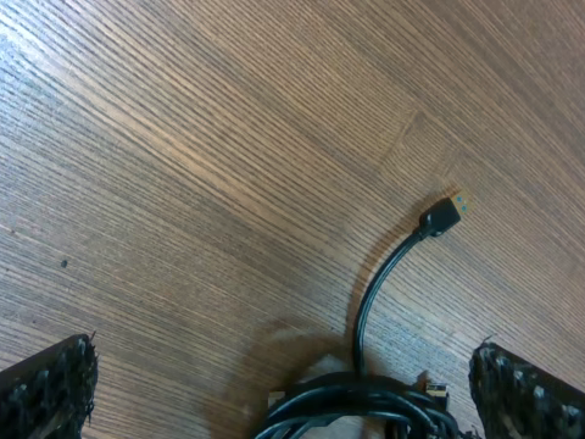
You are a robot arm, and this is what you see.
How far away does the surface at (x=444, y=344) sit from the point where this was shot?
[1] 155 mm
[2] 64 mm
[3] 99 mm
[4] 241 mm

4

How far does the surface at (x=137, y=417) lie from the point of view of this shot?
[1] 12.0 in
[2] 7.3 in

2

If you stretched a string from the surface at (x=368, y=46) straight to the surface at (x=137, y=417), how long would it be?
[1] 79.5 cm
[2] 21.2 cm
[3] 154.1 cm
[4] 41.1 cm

2

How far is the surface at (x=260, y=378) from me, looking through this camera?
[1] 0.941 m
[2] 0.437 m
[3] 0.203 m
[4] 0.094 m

3

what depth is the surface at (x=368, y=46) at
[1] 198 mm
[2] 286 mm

1

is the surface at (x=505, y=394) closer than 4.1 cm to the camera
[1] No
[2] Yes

1

